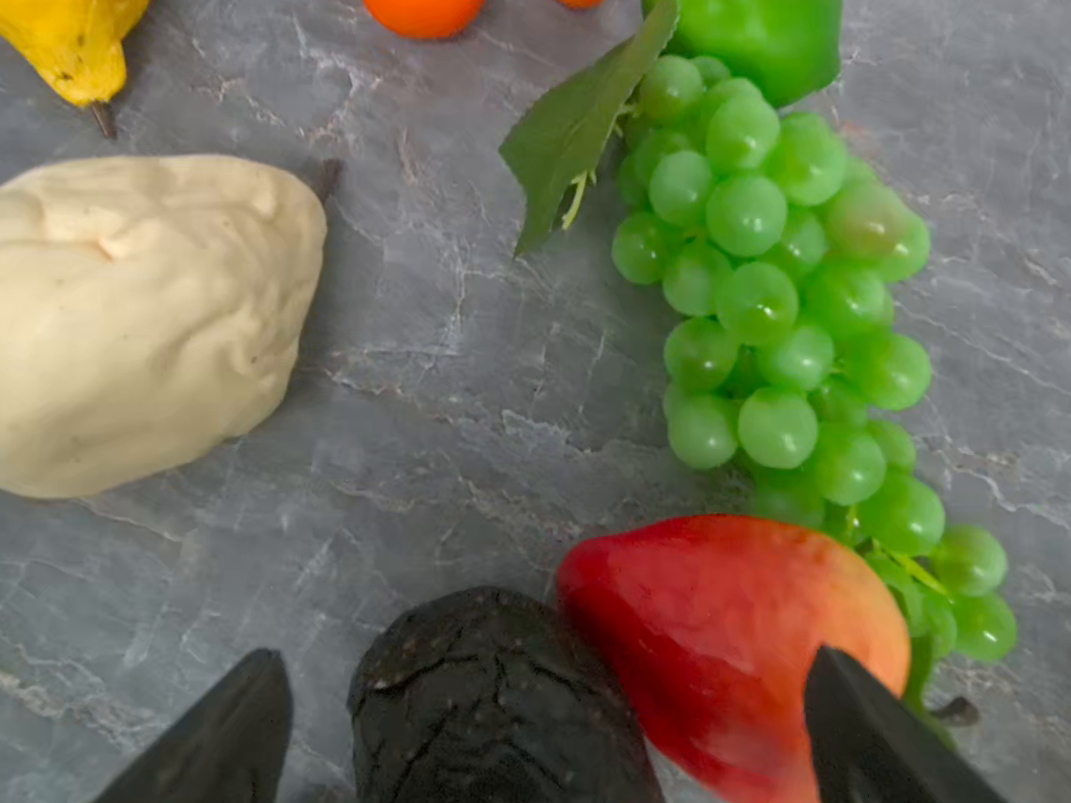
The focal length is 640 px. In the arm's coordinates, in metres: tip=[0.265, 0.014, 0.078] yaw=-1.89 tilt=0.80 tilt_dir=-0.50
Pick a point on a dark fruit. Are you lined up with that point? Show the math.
Dark fruit: at (492, 720)
Going straight down, the gripper lands at: (515, 649)
Offset right in the image ≈ -0.005 m
Offset up in the image ≈ -0.010 m
Image right, in the arm's axes = (cos(yaw), sin(yaw)) = (cos(-1.89), sin(-1.89)) = (-0.314, -0.949)
Image up, in the arm's axes = (-sin(yaw), cos(yaw)) = (0.949, -0.314)
Move = offset right * image right + offset up * image up = -0.005 * (-0.314, -0.949) + (-0.010) * (0.949, -0.314) = (-0.008, 0.008) m
Target = tip + move = (0.265, 0.014) + (-0.008, 0.008) = (0.257, 0.022) m
Length of the move = sqrt((-0.008)^2 + 0.008^2) = 0.011 m
Lined up (within 0.02 m)? 0.011 < 0.02, so yes
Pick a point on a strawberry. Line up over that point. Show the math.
Strawberry: at (711, 642)
Going straight down, the gripper lands at: (515, 649)
Offset right in the image ≈ 0.039 m
Offset up in the image ≈ 0.000 m
Image right, in the arm's axes = (cos(yaw), sin(yaw)) = (cos(-1.89), sin(-1.89)) = (-0.314, -0.949)
Image up, in the arm's axes = (-sin(yaw), cos(yaw)) = (0.949, -0.314)
Move = offset right * image right + offset up * image up = 0.039 * (-0.314, -0.949) + 0.000 * (0.949, -0.314) = (-0.012, -0.037) m
Target = tip + move = (0.265, 0.014) + (-0.012, -0.037) = (0.253, -0.023) m
Length of the move = sqrt((-0.012)^2 + (-0.037)^2) = 0.039 m
Lined up already (within 0.02 m)? 0.039 >= 0.02, so no
